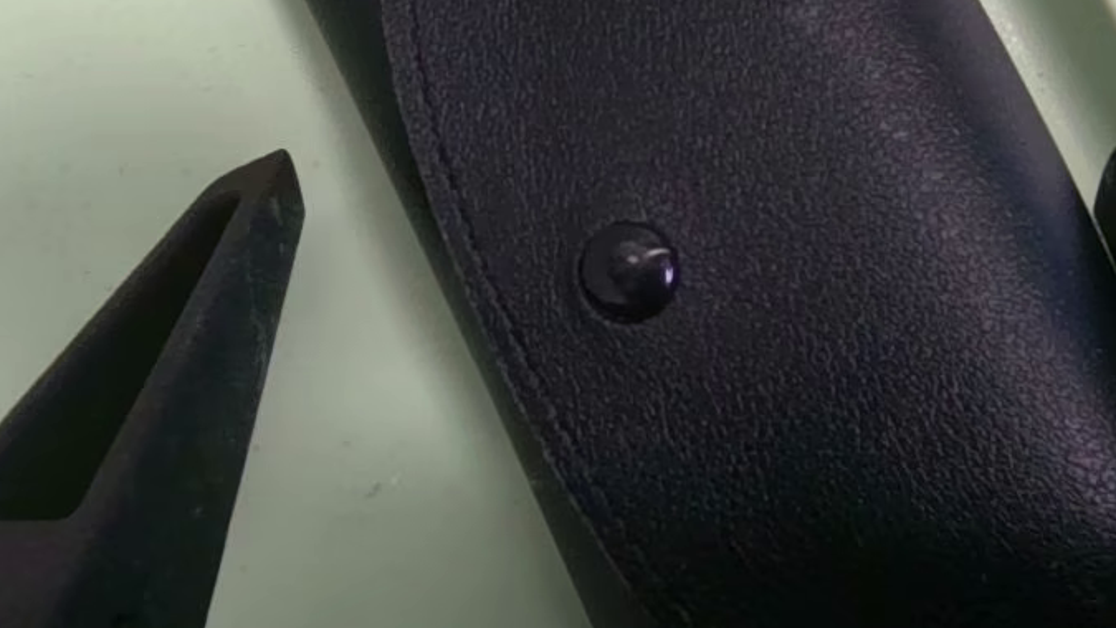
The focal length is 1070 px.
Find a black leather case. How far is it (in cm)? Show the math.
Pixel: (918, 585)
Opposite edges: (496, 379), (1042, 126)
Size in the image = √((1042 - 496)² + (379 - 126)²) = 602 px
True size ≈ 6.2 cm
Distance from the camera = focal length · true size / size in the image = 1070 · 6.2 / 602 = 11.0 cm
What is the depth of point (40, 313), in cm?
13.7
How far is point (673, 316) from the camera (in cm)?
10.6
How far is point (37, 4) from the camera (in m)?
0.147
